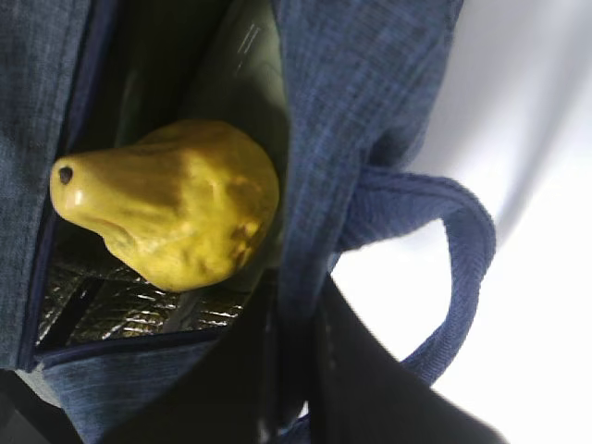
is pixel (15, 247) nearer to camera compared to the pale green lunch box lid seen at (242, 69)
Return JSON. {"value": true}
is pixel (191, 212) nearer to camera compared to pixel (263, 300)
Return JSON. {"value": false}
is pixel (253, 373) nearer to camera compared to pixel (215, 126)
Return JSON. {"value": true}
